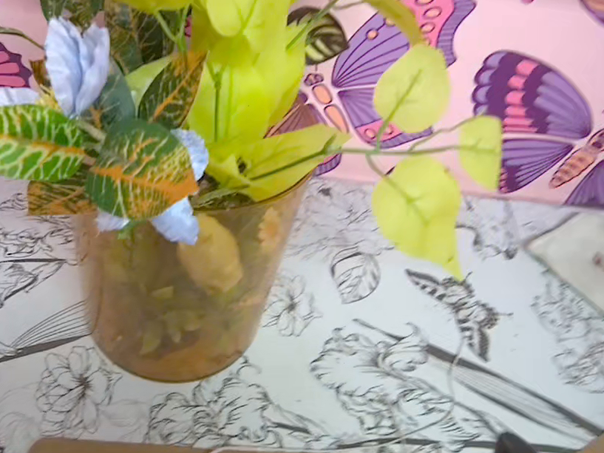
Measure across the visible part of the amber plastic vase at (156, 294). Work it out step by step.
Actual span ≈ 12.4 cm
Edges: (87, 305), (274, 277)
Span in the image = √((274 - 87)² + (305 - 277)²) = 189 px
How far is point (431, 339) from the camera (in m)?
0.41
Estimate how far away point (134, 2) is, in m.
0.23
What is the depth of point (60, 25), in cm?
18.0
